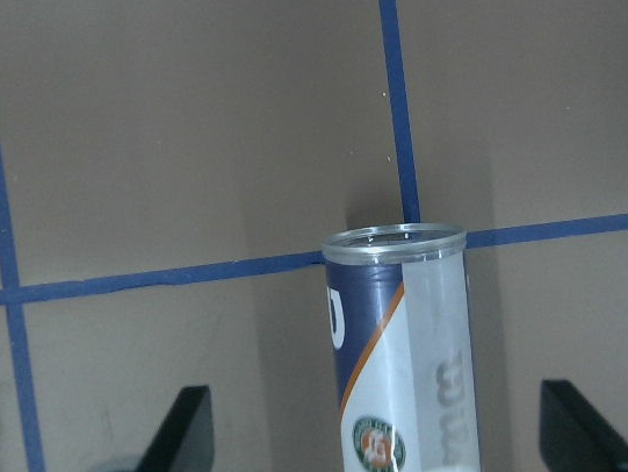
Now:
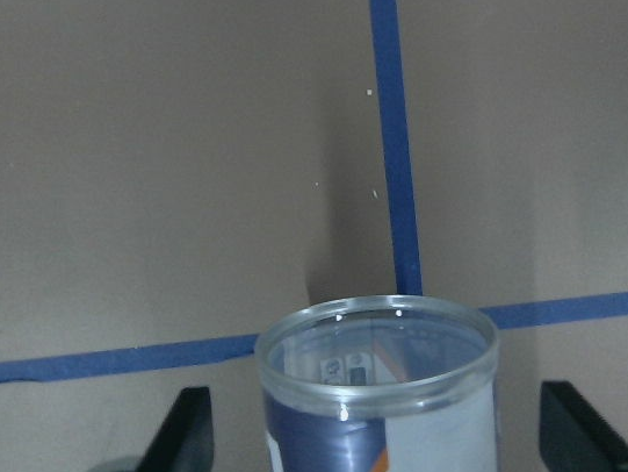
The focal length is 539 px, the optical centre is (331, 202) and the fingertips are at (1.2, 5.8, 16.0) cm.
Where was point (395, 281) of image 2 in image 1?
[403, 216]
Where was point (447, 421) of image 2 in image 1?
[437, 267]
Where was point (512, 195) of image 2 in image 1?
[477, 161]
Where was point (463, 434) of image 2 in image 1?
[446, 276]
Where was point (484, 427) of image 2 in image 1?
[458, 277]
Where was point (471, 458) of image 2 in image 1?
[451, 289]
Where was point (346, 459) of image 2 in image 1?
[379, 288]
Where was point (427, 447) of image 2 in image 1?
[426, 280]
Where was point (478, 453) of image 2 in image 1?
[456, 289]
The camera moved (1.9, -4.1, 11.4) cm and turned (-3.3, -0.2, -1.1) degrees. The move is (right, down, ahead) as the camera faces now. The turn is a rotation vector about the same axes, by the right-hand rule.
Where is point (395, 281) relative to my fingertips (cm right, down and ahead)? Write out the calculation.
Same point in image 1: (403, 216)
Lens distortion: small
Corrected for the turn = (403, 216) rotated by (3.3, 0.2, 1.1) degrees = (405, 186)
Disparity in y = 186 - 281 = -95 px
Pixels from centre = 186 - 202 = -16 px
Depth = (focal length · move down - pixels from centre · move ahead) / disparity = (539 · (-4.1) - (-16) · 11.4) / (-95) = (-2209.9 - (-182.4)) / (-95) = -2027.5 / (-95) = 21.3 cm
Right of the camera = (x - centre x) · depth / focal length = (395 - 331) · 21.3 / 539 = 2.5 cm
Down from the camera = (y - centre y) · depth / focal length = (281 - 202) · 21.3 / 539 = 3.1 cm
From the fingertips = (right, down, depth) - fingertips = (2.5, 3.1, 21.3) - (1.2, 5.8, 16.0) = (1.3, -2.7, 5.3) cm
Between the fingers? no
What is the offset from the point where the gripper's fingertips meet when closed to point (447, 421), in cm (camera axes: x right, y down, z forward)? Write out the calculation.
Same point in image 1: (437, 267)
Lens distortion: small
Corrected for the turn = (437, 267) rotated by (3.3, 0.2, 1.1) degrees = (437, 238)
Disparity in y = 238 - 421 = -183 px
Pixels from centre = 238 - 202 = 36 px
Depth = (focal length · move down - pixels from centre · move ahead) / disparity = (539 · (-4.1) - 36 · 11.4) / (-183) = (-2209.9 - 410.4) / (-183) = -2620.3 / (-183) = 14.3 cm
Right of the camera = (x - centre x) · depth / focal length = (447 - 331) · 14.3 / 539 = 3.1 cm
Down from the camera = (y - centre y) · depth / focal length = (421 - 202) · 14.3 / 539 = 5.8 cm
From the fingertips = (right, down, depth) - fingertips = (3.1, 5.8, 14.3) - (1.2, 5.8, 16.0) = (1.9, 0.0, -1.7) cm
Between the fingers? yes
